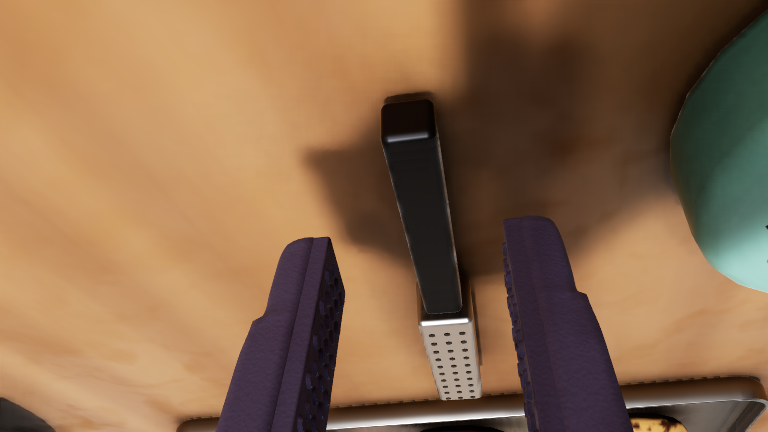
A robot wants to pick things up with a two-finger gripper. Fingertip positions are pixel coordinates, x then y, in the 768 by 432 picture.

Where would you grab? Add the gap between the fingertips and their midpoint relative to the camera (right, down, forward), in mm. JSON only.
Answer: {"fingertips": [[379, 282], [503, 271]], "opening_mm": 40, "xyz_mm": [18, 20, 198]}

